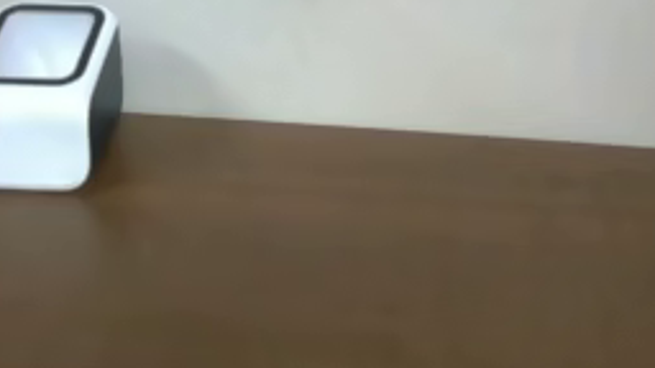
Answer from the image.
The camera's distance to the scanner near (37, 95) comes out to 0.512 m.
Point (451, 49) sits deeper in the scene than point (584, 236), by 0.102 m.
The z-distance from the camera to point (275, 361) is 0.385 m.
